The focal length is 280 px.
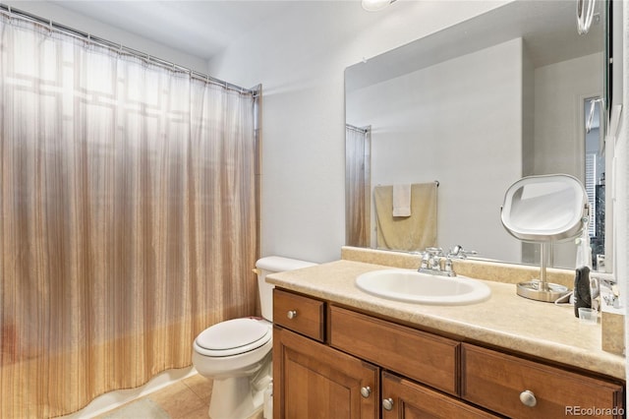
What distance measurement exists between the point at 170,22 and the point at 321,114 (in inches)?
56.0

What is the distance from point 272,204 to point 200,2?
4.78ft

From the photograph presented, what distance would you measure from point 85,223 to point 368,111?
1640mm

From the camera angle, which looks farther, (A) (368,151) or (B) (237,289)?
(B) (237,289)

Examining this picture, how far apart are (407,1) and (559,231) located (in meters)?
1.24

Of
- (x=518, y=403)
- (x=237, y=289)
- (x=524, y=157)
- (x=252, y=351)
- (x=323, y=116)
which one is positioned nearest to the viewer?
(x=518, y=403)

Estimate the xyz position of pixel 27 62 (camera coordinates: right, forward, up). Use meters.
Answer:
(-1.36, 1.31, 0.70)

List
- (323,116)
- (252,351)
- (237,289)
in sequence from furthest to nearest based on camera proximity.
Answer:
1. (237,289)
2. (323,116)
3. (252,351)

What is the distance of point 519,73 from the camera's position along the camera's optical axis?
108cm

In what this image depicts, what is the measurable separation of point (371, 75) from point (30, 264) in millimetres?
1945

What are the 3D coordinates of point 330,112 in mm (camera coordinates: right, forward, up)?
(100, 1693, 595)

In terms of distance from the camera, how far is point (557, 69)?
39.6 inches

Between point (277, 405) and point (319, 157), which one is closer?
point (277, 405)

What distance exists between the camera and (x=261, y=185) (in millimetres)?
2143

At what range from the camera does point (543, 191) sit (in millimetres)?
1022

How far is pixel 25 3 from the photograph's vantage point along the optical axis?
5.76 ft

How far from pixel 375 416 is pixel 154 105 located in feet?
6.36

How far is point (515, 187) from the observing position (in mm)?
1077

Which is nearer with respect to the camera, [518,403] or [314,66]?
[518,403]

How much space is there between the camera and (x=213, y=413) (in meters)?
1.50

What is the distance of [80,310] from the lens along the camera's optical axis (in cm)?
144

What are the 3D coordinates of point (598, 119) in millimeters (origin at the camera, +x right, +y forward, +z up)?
(967, 939, 307)

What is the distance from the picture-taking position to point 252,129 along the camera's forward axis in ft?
7.03
